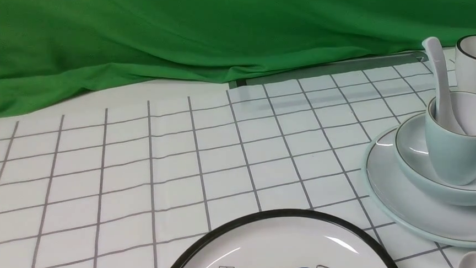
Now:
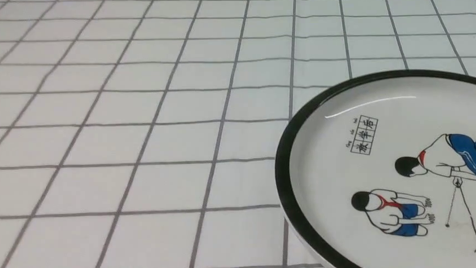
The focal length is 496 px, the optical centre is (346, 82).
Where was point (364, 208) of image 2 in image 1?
out of view
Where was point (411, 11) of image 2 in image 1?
[259, 135]
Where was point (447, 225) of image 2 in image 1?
out of view
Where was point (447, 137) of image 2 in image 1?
out of view
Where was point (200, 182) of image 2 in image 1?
out of view
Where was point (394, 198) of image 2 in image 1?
out of view
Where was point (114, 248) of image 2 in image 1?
out of view
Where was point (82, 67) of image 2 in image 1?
out of view
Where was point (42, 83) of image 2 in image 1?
out of view
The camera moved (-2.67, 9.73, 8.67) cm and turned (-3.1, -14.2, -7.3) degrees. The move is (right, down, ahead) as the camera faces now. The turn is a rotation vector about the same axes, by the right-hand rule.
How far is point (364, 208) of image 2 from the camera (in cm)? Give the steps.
Same point in image 1: out of view, so can't triangulate
Depth by eye: about 28.0 cm
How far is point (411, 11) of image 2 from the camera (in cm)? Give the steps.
Same point in image 1: (259, 135)
Lens distortion: small
With the camera's turn undone = (259, 135) rotated by (3.1, 14.2, 7.3) degrees = (378, 104)
Parallax in y = 104 - 11 = 93 px
Pixels from centre = 104 - 82 = 22 px
Depth = (focal length * move down - pixels from centre * move ahead) / parallax = (496 * 9.73 - 22 * 8.67) / 93 = (4826.08 - 190.74) / 93 = 4635.34 / 93 = 49.8 cm
